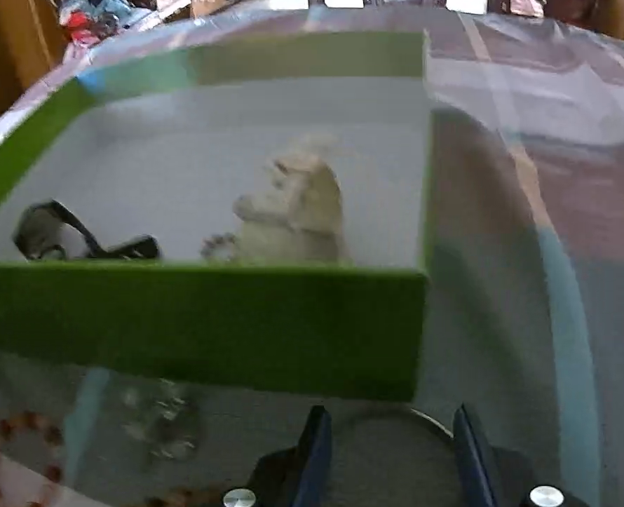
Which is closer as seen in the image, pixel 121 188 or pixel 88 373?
pixel 88 373

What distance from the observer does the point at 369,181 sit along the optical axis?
24.2 cm

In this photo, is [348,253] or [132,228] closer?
[348,253]

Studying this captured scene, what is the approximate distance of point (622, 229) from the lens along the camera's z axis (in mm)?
197

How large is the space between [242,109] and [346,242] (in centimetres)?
14.7

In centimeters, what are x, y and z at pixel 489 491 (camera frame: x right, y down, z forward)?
(3.3, 4.6, 6.9)

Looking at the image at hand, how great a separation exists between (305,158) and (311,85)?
0.439ft

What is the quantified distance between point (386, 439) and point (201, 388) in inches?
3.07

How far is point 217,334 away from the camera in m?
0.136

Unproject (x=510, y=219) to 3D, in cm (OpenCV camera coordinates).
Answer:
(10.0, -1.9, 20.4)

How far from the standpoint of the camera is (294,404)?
0.518 feet

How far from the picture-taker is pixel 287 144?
28.2 centimetres

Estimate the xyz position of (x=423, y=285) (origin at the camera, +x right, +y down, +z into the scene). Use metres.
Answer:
(0.027, 0.008, 0.102)

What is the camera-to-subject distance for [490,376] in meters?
0.150

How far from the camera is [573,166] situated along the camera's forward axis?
242mm

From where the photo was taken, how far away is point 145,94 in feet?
0.984

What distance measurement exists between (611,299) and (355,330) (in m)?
0.135

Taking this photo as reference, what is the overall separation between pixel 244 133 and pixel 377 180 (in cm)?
11.4

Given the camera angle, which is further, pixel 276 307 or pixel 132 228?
pixel 132 228

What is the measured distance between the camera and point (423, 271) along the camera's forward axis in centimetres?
10.0

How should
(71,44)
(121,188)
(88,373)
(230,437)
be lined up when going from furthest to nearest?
1. (71,44)
2. (121,188)
3. (88,373)
4. (230,437)

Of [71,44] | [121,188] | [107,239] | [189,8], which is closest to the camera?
[107,239]

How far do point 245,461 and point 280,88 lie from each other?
0.231 metres
